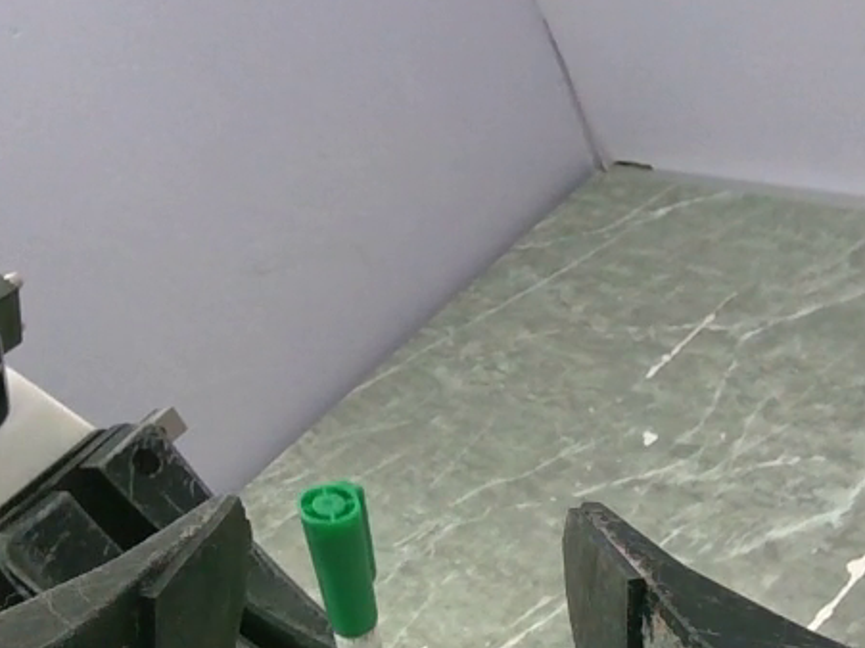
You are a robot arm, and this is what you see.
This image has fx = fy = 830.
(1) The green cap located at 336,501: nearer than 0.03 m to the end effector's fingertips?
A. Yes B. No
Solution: A
